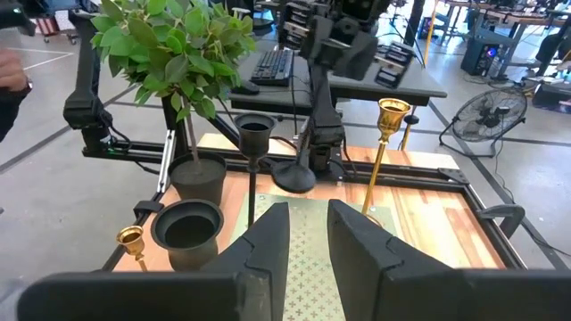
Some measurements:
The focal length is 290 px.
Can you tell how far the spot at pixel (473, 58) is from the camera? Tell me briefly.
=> From where the picture was taken, the spot at pixel (473, 58) is about 4.40 m away.
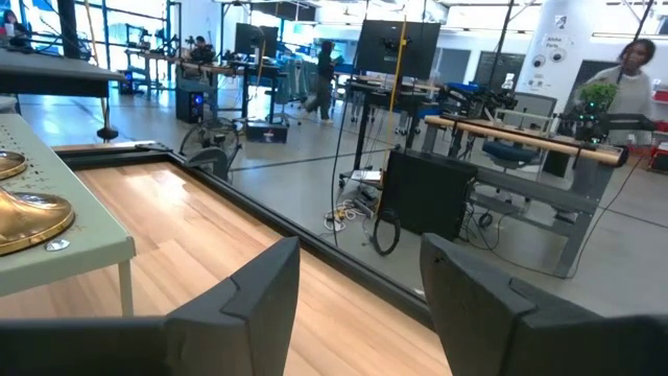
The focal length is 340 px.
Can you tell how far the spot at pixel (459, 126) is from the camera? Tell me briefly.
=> From where the picture was taken, the spot at pixel (459, 126) is about 2.39 m away.
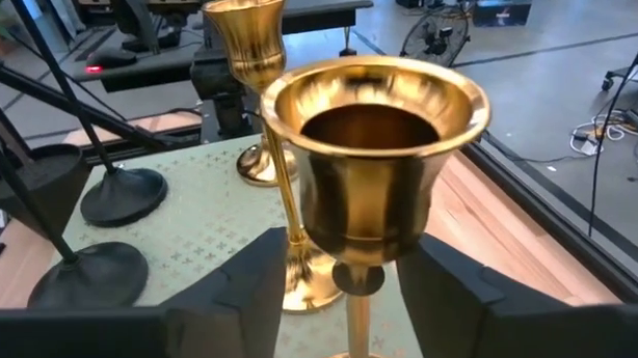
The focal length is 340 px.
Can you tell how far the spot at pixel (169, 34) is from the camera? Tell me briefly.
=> From where the picture was taken, the spot at pixel (169, 34) is about 0.93 m away.
